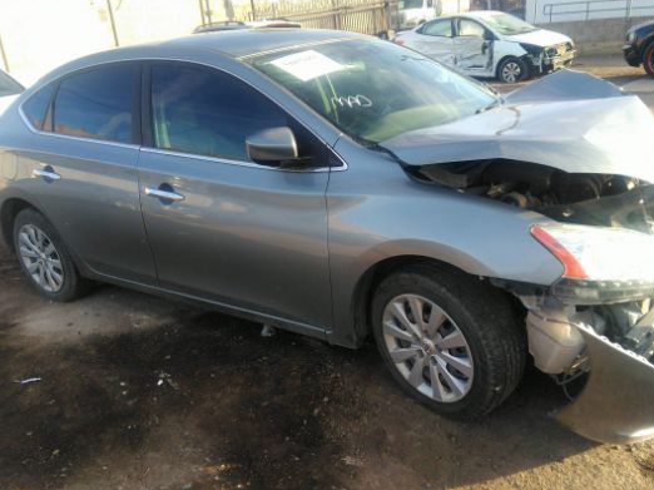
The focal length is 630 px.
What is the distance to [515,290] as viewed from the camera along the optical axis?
2445 millimetres

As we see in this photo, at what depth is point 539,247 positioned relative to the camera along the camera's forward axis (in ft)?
7.81

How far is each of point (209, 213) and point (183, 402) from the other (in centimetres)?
100

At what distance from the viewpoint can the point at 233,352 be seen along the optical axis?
3736 millimetres

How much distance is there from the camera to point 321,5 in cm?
2313

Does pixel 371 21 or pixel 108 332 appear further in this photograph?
pixel 371 21

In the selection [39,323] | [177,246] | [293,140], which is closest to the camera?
[293,140]

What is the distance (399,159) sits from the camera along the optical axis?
9.26 ft

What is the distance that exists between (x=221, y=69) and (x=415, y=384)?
6.26 ft

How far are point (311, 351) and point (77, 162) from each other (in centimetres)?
189

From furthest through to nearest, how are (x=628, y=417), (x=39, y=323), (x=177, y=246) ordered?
(x=39, y=323)
(x=177, y=246)
(x=628, y=417)

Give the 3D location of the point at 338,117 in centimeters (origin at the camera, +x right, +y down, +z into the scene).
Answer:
(6, -63, 312)

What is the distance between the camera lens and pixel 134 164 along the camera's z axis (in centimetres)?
365

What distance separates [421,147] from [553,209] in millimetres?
632

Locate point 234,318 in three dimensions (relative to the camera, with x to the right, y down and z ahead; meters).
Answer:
(-0.60, 0.48, 4.14)

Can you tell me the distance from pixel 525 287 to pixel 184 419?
1808 millimetres

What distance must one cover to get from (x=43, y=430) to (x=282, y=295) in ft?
4.52

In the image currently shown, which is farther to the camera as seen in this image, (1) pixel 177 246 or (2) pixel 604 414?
(1) pixel 177 246

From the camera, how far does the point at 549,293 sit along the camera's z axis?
7.81 ft

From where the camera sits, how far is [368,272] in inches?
115

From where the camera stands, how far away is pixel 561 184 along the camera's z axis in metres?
2.88

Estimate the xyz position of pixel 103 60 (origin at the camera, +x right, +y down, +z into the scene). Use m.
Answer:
(-1.40, -1.15, 4.01)

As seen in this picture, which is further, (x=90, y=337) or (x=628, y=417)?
(x=90, y=337)
